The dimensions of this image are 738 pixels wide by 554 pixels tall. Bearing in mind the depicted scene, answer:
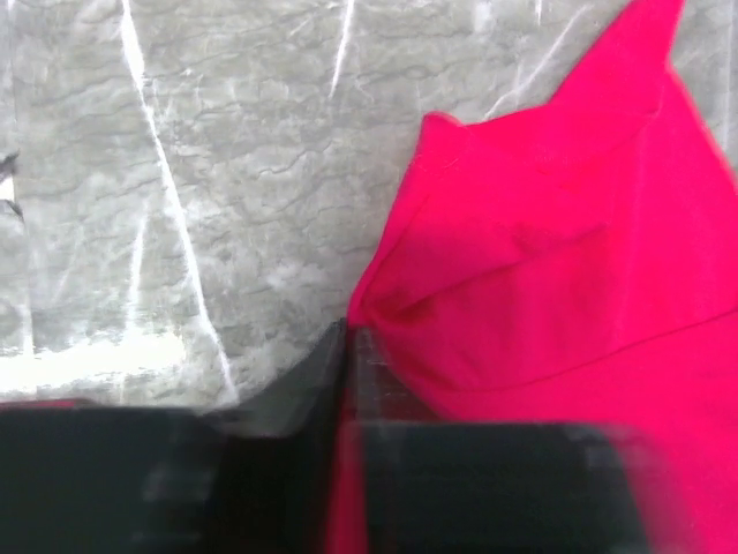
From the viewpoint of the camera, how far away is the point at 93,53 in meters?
0.14

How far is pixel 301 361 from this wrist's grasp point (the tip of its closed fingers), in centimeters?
4.3

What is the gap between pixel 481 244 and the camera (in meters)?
0.17

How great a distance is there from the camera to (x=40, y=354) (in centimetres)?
12.9

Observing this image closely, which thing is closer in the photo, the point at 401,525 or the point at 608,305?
the point at 401,525

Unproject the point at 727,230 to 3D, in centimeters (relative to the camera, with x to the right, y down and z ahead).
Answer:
(16.6, -2.3, 20.5)

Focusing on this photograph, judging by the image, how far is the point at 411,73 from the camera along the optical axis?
0.560 ft

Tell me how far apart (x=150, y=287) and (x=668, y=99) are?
23.0cm

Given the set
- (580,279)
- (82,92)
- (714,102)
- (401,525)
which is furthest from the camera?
(714,102)

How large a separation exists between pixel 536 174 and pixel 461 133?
0.121 feet

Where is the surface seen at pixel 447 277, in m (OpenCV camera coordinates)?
(0.031, -0.001, 0.171)

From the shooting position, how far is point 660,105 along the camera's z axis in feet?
0.66

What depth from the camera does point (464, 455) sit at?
0.03 meters

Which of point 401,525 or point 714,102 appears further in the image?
point 714,102

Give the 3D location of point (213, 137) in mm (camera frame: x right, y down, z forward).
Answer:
(-51, -47, 148)

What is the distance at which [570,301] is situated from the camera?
186 millimetres

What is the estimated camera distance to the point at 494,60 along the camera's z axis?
0.18 metres

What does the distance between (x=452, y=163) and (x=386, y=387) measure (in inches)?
4.30

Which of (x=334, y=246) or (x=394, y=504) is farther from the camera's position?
(x=334, y=246)

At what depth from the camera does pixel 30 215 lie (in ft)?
0.43

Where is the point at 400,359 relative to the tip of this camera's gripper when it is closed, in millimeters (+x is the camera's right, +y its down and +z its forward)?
(18, 11, 15)

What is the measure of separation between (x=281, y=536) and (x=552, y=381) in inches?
5.88

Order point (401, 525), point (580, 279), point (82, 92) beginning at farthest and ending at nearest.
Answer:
point (580, 279), point (82, 92), point (401, 525)

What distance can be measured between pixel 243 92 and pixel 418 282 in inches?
3.53

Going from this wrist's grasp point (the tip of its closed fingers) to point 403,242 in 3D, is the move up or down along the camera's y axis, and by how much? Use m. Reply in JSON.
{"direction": "up", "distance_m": 0.031}

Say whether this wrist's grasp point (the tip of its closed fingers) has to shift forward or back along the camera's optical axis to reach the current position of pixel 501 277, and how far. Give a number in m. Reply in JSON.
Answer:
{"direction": "forward", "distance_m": 0.029}

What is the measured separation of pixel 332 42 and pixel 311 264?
0.270ft
